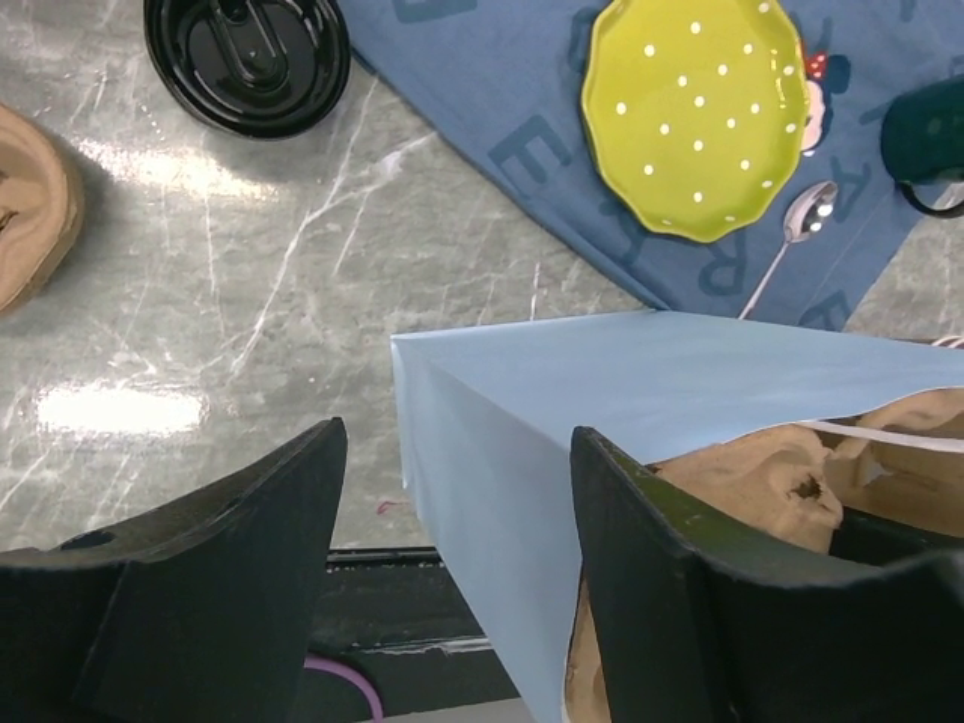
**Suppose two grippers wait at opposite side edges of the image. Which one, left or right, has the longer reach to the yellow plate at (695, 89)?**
left

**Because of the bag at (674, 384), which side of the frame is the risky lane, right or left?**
right

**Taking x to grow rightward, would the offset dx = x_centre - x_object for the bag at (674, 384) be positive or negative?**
negative

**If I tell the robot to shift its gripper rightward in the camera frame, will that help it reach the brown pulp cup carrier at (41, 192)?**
no

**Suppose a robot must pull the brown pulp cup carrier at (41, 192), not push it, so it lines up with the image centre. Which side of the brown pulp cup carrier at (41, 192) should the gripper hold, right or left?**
right

